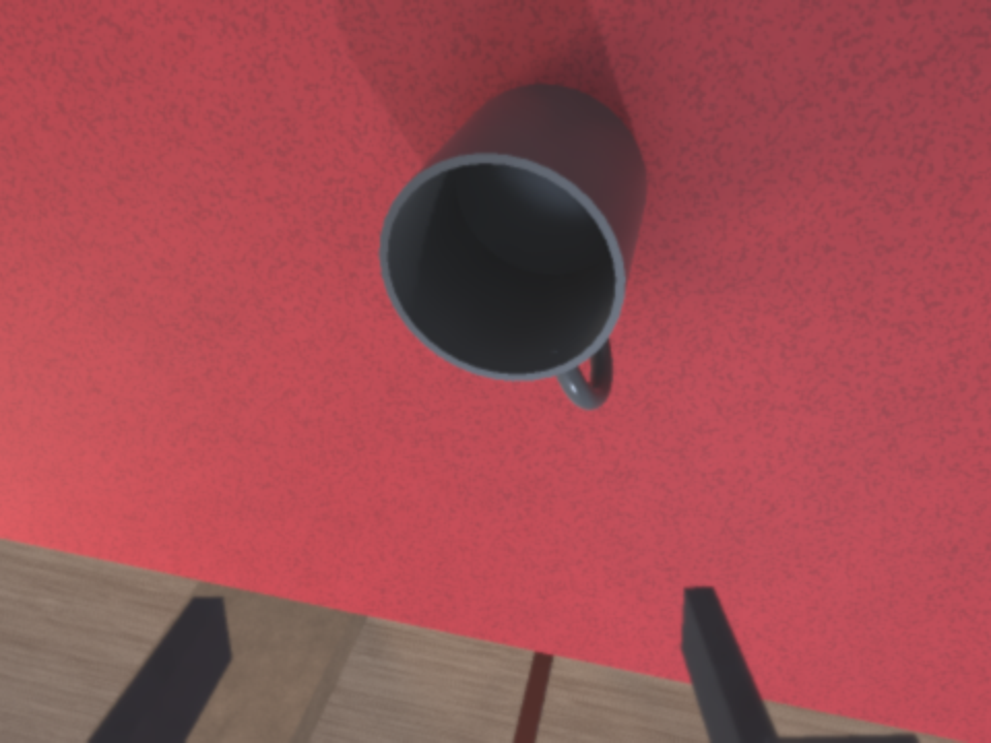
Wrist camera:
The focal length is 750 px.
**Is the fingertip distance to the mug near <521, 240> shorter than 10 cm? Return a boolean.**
false

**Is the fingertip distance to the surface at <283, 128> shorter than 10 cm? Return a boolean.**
false

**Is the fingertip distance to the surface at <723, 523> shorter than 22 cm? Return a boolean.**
false

